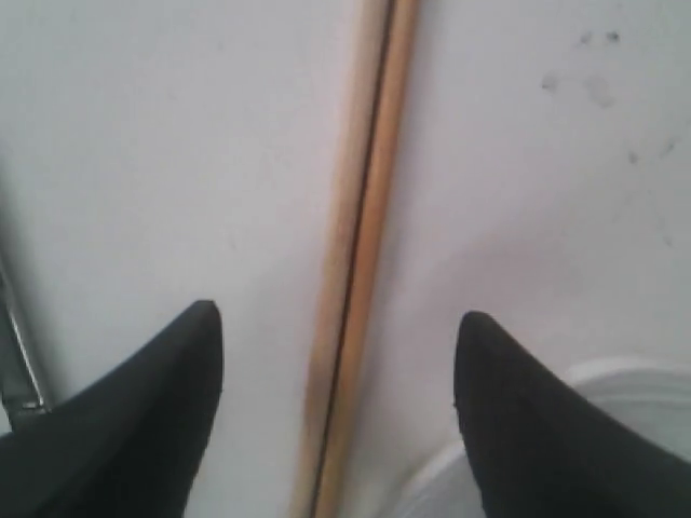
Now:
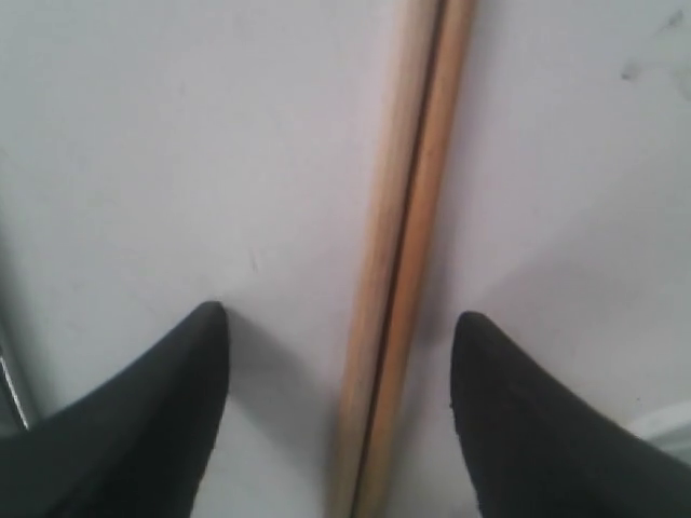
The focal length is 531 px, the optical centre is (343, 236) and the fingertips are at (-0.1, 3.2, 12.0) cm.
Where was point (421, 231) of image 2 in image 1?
[376, 217]
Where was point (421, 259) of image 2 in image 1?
[377, 240]
